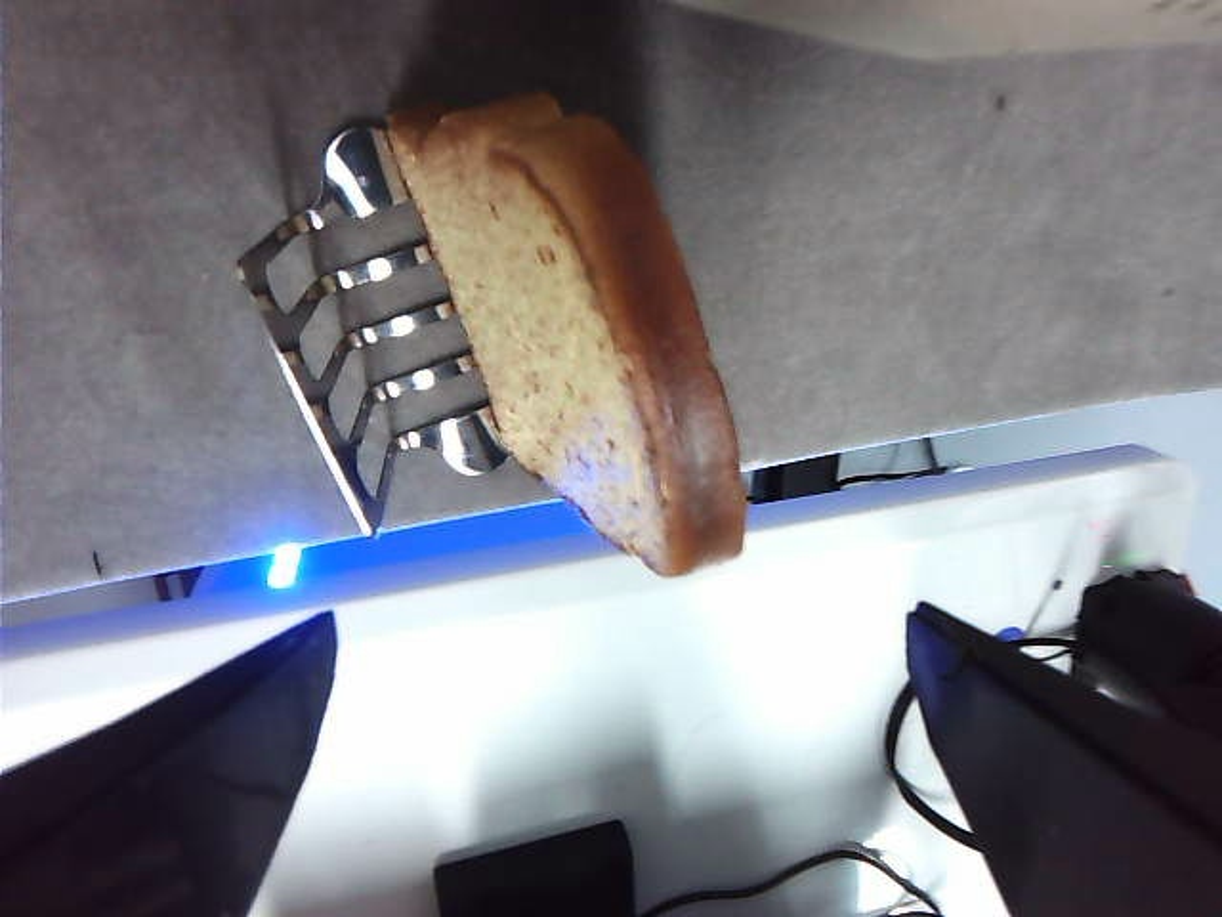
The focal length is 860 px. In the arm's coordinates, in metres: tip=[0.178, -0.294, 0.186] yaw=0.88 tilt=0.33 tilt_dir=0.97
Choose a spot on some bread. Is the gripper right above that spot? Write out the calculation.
Bread: pixel (548, 230)
Going straight down, the gripper lands at: (456, 380)
Error right in the picture: about 0.003 m
Error up in the picture: about 0.057 m
Picture right, in the arm's axes = (cos(yaw), sin(yaw)) = (cos(0.88), sin(0.88)) = (0.637, 0.771)
Picture up, in the arm's axes = (-sin(yaw), cos(yaw)) = (-0.771, 0.637)
Move = error right * picture right + error up * picture up = 0.003 * (0.637, 0.771) + 0.057 * (-0.771, 0.637) = (-0.042, 0.039) m
New position = tip + move = (0.178, -0.294) + (-0.042, 0.039) = (0.136, -0.255) m
Length of the move = sqrt((-0.042)^2 + 0.039^2) = 0.057 m
Lined up (within 0.02 m)? 0.057 >= 0.02, so no
